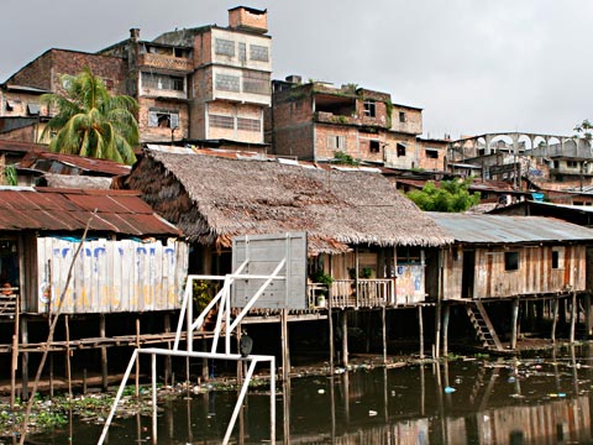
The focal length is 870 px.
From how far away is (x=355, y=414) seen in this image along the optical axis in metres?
18.1

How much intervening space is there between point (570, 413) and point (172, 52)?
124 feet

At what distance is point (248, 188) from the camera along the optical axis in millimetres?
23983

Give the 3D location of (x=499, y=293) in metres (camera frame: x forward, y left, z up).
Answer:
(27.48, -6.45, -2.26)

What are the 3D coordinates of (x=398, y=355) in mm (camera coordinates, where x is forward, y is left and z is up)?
(26439, -3099, -4039)

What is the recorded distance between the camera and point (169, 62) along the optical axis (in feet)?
164

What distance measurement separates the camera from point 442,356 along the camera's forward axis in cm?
2601

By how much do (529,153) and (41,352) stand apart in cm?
5208

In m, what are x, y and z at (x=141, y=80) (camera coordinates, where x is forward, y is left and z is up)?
(49.41, 8.69, 7.94)

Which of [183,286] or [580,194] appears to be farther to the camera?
[580,194]

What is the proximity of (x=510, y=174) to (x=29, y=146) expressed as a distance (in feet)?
101

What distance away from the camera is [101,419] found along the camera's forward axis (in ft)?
55.7

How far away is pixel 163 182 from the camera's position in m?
23.5

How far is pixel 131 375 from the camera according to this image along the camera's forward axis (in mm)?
20872

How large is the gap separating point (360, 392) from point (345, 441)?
180 inches

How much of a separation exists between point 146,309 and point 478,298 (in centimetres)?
1089

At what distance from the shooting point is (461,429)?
661 inches

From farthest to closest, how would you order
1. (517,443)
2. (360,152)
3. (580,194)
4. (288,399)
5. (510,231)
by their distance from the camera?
(360,152)
(580,194)
(510,231)
(288,399)
(517,443)

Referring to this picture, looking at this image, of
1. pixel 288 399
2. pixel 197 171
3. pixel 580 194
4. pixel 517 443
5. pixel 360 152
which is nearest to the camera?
pixel 517 443

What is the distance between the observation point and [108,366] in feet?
73.0

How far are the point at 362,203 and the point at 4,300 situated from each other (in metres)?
10.8

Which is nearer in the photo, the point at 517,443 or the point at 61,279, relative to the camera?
the point at 517,443

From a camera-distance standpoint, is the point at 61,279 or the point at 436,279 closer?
the point at 61,279
